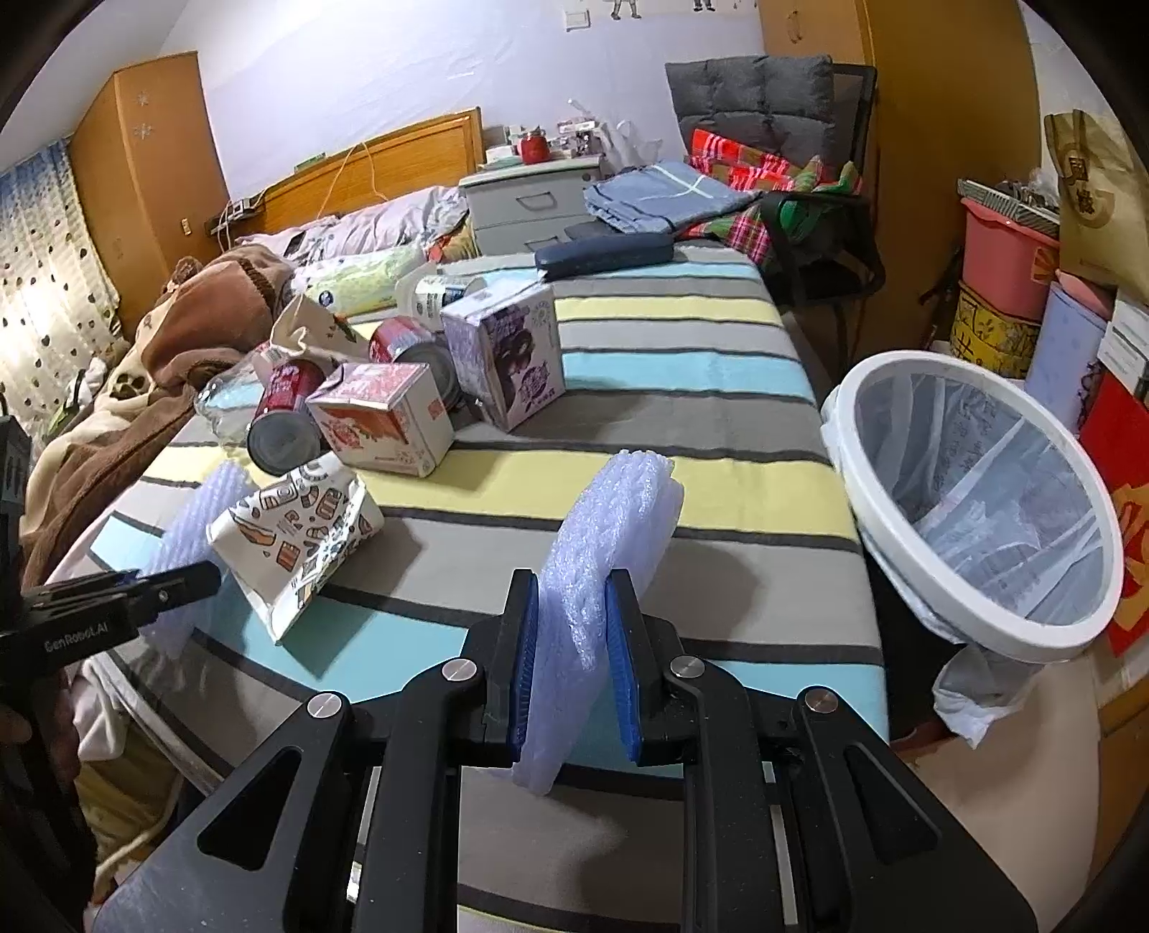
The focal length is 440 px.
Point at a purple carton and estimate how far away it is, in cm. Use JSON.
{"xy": [500, 331], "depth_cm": 20.9}
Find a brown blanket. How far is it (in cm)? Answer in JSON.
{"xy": [221, 312], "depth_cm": 60.2}
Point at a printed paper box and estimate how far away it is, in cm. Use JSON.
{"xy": [380, 416], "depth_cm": 20.1}
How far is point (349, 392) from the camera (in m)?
0.206
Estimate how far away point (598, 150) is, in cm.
109.8
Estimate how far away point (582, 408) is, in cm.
25.3
